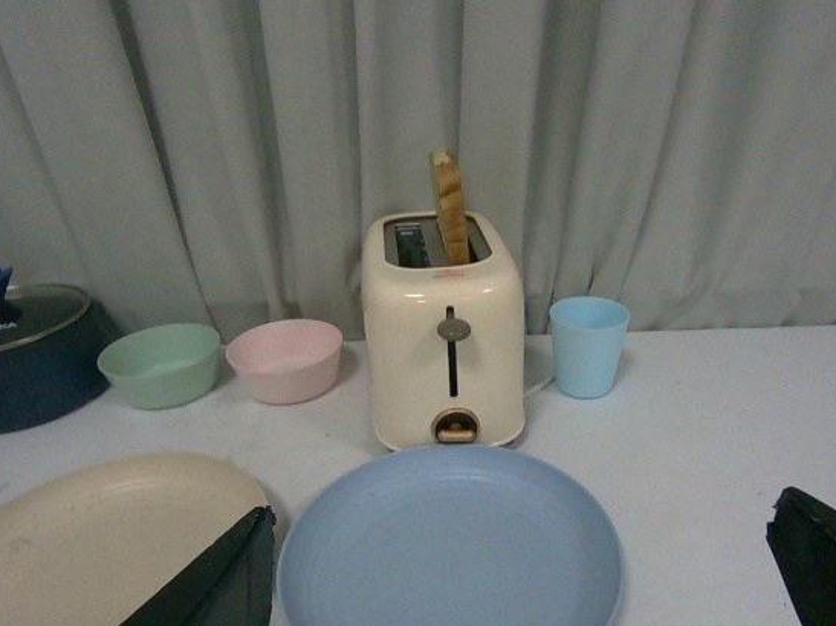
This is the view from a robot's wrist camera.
* **remaining TCP advance to the blue plate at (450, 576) (millimetres):** 213
* **the toaster from gripper fingertips (millimetres):** 344
* **fingertip centering move for the blue plate (millimetres; count right and up as positive):** (-8, -256)
